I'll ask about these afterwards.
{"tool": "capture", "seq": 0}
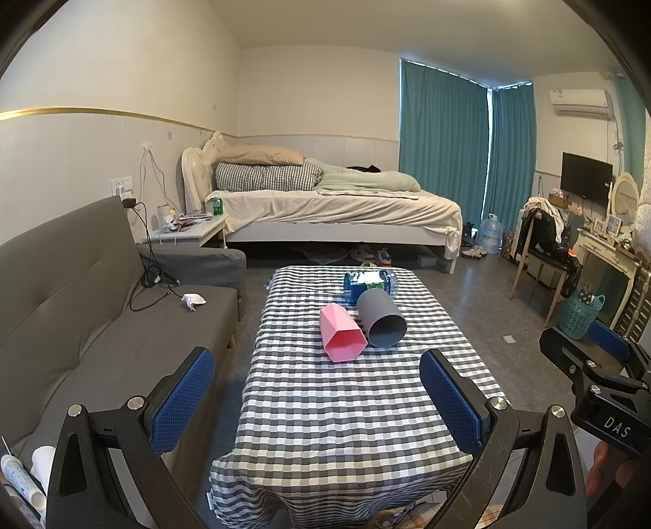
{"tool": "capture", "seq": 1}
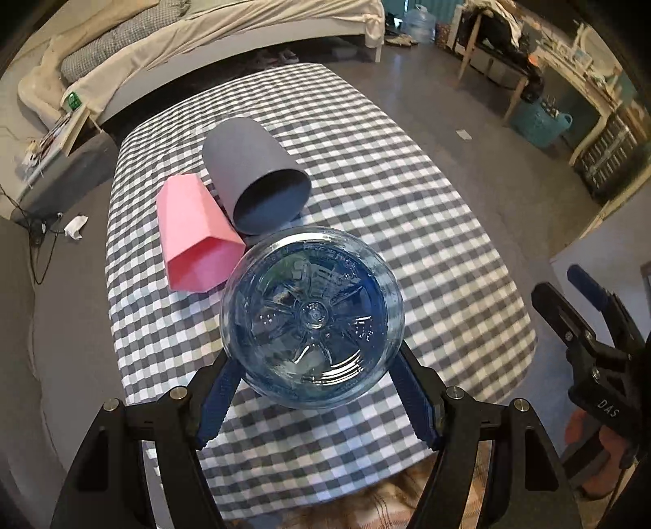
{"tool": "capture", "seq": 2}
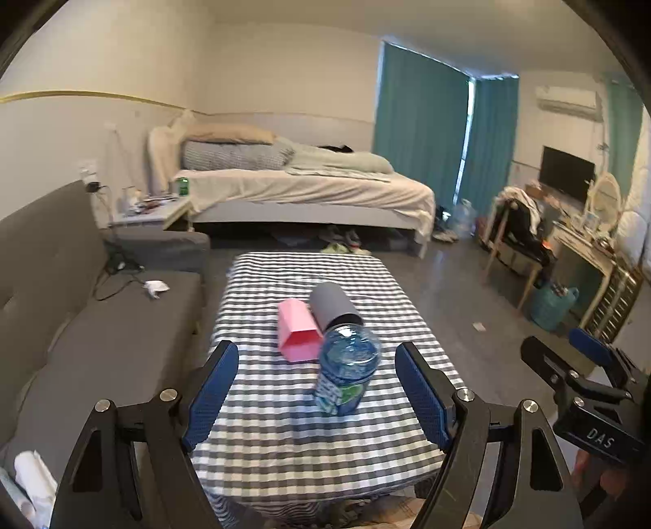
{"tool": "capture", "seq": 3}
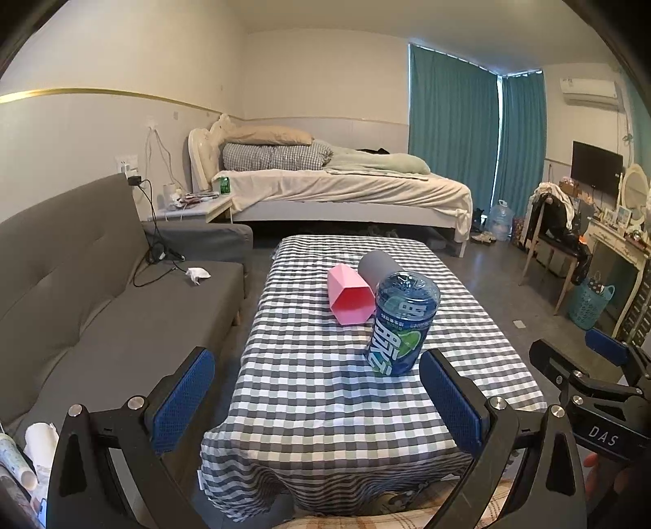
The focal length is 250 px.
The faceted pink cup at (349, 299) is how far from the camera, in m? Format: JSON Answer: {"value_m": 0.34}
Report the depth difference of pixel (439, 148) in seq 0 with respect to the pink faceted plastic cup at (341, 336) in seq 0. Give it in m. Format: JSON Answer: {"value_m": 2.46}
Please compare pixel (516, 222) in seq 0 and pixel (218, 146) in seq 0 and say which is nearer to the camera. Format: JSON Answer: {"value": "pixel (218, 146) in seq 0"}
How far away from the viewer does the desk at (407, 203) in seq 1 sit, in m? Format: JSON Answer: {"value_m": 0.22}
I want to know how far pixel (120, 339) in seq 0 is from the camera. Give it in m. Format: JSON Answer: {"value_m": 0.64}
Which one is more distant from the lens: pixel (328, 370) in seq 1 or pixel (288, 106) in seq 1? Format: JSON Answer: {"value": "pixel (288, 106) in seq 1"}
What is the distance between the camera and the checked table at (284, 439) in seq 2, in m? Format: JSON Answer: {"value_m": 0.25}
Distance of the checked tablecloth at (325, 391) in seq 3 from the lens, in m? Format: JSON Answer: {"value_m": 0.26}
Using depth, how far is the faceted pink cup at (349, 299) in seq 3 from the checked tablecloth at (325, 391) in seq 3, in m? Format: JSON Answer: {"value_m": 0.13}
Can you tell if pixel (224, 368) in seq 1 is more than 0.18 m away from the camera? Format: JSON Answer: {"value": false}
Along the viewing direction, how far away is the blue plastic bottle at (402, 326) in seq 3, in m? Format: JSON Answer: {"value_m": 0.23}
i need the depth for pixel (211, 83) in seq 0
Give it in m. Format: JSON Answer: {"value_m": 1.68}
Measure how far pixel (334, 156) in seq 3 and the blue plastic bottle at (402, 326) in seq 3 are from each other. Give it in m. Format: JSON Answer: {"value_m": 2.14}
